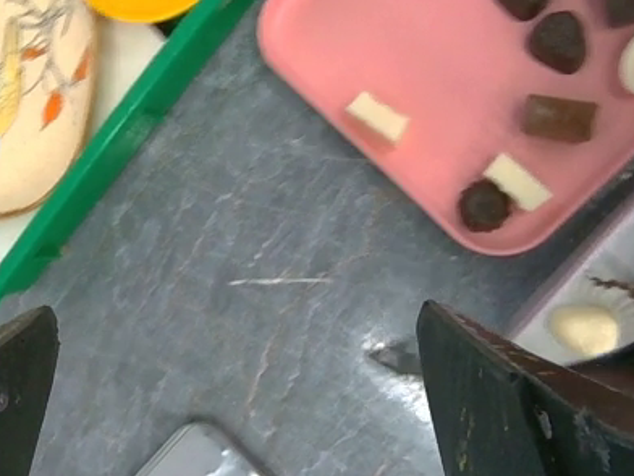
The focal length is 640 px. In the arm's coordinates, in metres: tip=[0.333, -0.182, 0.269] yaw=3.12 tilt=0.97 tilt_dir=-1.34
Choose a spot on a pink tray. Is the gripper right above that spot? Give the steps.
Pink tray: pixel (397, 10)
Where the gripper would land: (387, 285)
Error right in the image ≈ 0.009 m
Error up in the image ≈ 0.166 m
Image right, in the arm's axes = (cos(yaw), sin(yaw)) = (cos(3.12), sin(3.12)) = (-1.000, 0.022)
Image up, in the arm's axes = (-sin(yaw), cos(yaw)) = (-0.022, -1.000)
Move = error right × image right + error up × image up = 0.009 × (-1.000, 0.022) + 0.166 × (-0.022, -1.000) = (-0.013, -0.166) m
Target = tip + move = (0.333, -0.182) + (-0.013, -0.166) = (0.320, -0.348) m
Length of the move = √((-0.013)² + (-0.166)²) = 0.167 m
Lined up (within 0.02 m)? 0.167 ≥ 0.02, so no
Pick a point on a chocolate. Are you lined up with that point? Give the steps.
Chocolate: pixel (558, 39)
Where the gripper would land: (387, 285)
Error right in the image ≈ 0.096 m
Error up in the image ≈ 0.133 m
Image right, in the arm's axes = (cos(yaw), sin(yaw)) = (cos(3.12), sin(3.12)) = (-1.000, 0.022)
Image up, in the arm's axes = (-sin(yaw), cos(yaw)) = (-0.022, -1.000)
Move = error right × image right + error up × image up = 0.096 × (-1.000, 0.022) + 0.133 × (-0.022, -1.000) = (-0.099, -0.131) m
Target = tip + move = (0.333, -0.182) + (-0.099, -0.131) = (0.234, -0.313) m
Length of the move = √((-0.099)² + (-0.131)²) = 0.164 m
Lined up (within 0.02 m)? 0.164 ≥ 0.02, so no
